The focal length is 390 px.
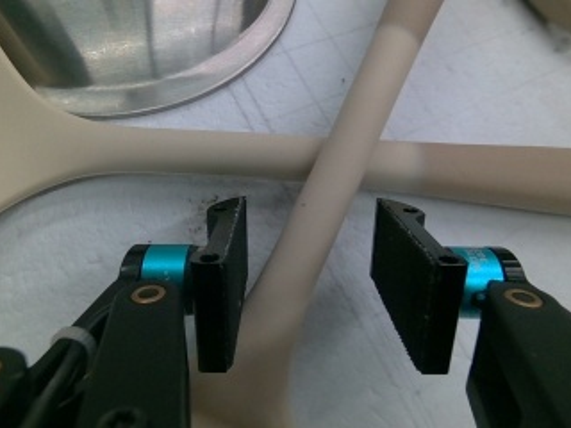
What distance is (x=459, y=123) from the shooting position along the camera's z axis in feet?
0.48

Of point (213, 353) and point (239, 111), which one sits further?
point (239, 111)

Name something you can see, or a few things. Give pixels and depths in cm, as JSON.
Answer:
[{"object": "beige handle", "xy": [316, 222], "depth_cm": 9.8}]

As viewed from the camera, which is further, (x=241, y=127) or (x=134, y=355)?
(x=241, y=127)

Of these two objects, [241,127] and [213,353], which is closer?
[213,353]

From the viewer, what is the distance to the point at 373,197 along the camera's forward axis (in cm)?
13.0

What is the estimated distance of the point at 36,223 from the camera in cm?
10.7

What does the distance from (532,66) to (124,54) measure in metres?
0.16

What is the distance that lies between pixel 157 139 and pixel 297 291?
5.7 centimetres

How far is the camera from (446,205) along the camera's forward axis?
0.14 m

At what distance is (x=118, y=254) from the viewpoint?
10.9 centimetres

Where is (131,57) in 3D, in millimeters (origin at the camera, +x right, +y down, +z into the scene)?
(-51, -52, 126)

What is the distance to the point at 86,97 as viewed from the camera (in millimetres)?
118

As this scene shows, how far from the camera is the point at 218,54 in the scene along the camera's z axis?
0.438 ft

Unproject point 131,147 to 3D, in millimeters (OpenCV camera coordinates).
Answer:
(-43, -19, 107)

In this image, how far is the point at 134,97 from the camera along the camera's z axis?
12.2 cm

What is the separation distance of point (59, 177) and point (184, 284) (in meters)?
0.06

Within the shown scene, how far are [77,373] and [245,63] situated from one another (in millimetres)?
110
